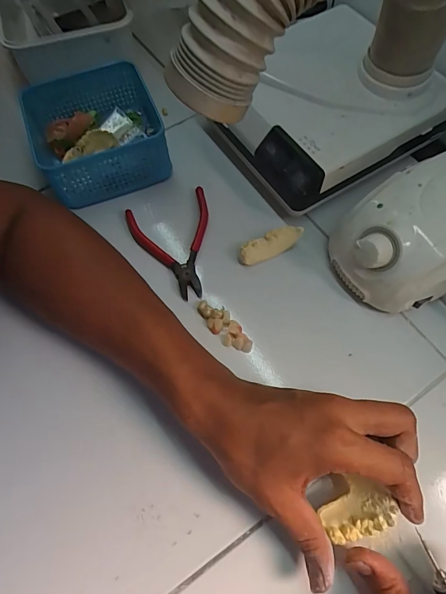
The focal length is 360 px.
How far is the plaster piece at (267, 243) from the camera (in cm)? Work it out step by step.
Edges: (239, 261), (303, 229)
Physical size parallel to the image plane ~ 7.1 cm
Size in the image = sqrt((303 - 239)**2 + (261 - 229)**2) = 72 px
Depth = focal length * physical size / size in the image = 360 * 7.1 / 72 = 35.5 cm
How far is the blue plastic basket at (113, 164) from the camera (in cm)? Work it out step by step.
Edges: (33, 155), (161, 118)
Physical size parallel to the image plane ~ 14.6 cm
Size in the image = sqrt((161 - 33)**2 + (155 - 118)**2) = 133 px
Depth = focal length * physical size / size in the image = 360 * 14.6 / 133 = 39.5 cm
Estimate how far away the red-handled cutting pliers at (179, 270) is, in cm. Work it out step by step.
Edges: (199, 186), (199, 298)
Physical size parallel to the image plane ~ 11.4 cm
Size in the image = 298 - 186 = 112 px
Depth = focal length * physical size / size in the image = 360 * 11.4 / 112 = 36.6 cm
